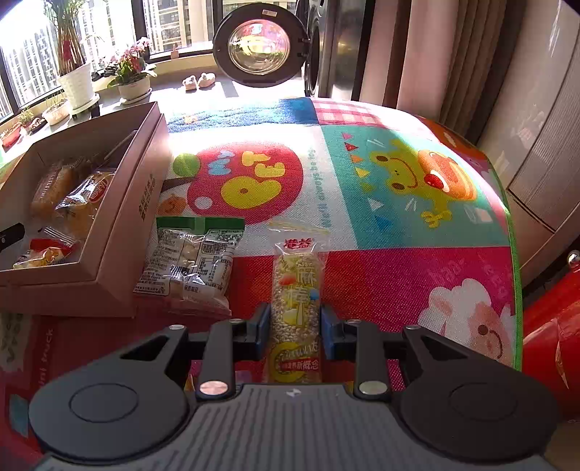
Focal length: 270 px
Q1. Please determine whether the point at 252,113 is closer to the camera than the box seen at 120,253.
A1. No.

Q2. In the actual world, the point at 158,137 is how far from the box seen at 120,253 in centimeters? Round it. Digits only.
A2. 13

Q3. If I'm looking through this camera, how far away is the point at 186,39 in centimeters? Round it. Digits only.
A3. 172

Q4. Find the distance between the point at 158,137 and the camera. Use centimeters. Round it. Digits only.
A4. 23

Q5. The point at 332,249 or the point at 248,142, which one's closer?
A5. point at 332,249

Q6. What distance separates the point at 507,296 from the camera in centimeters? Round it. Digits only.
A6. 19

